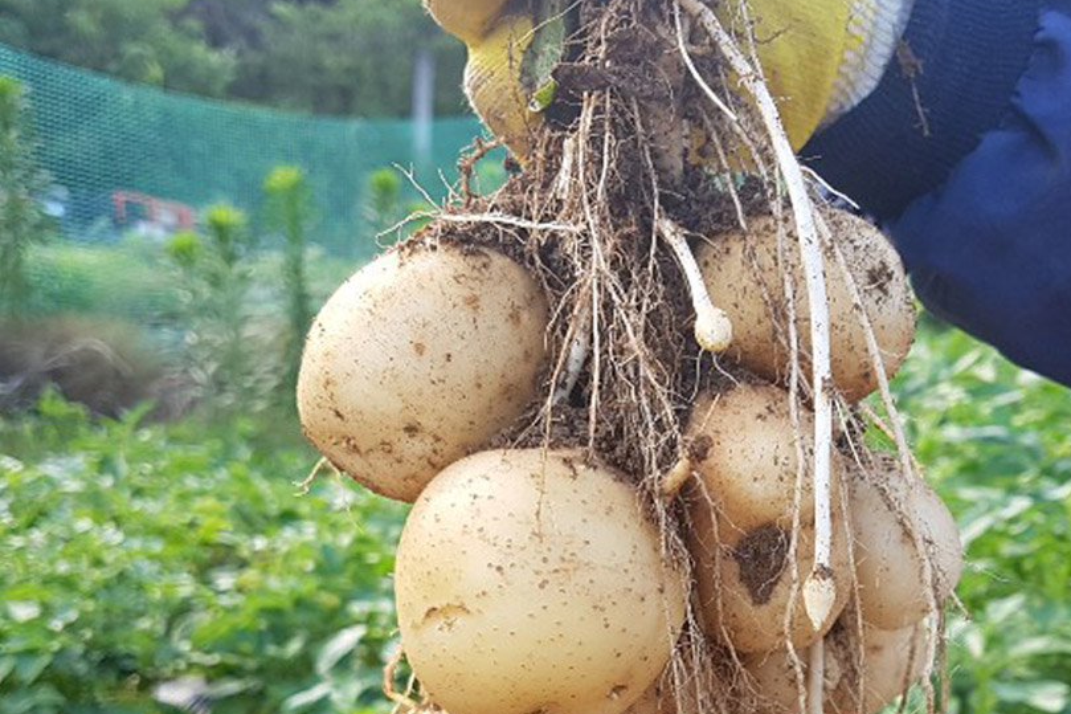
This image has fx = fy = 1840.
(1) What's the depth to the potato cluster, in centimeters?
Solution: It's about 49cm away.
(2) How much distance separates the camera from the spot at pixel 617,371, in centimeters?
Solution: Estimated at 51cm.
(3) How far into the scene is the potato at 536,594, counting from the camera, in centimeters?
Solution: Looks like 48cm.
